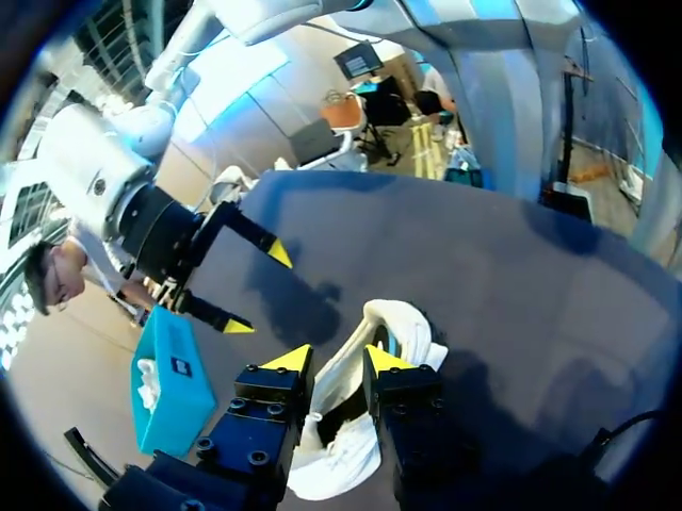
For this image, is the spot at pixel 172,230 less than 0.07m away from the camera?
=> No.
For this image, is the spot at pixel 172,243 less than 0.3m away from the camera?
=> Yes.
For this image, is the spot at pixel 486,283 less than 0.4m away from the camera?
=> Yes.
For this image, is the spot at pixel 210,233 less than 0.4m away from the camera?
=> Yes.
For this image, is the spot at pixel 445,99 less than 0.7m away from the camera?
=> No.
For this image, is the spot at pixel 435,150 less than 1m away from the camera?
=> No.
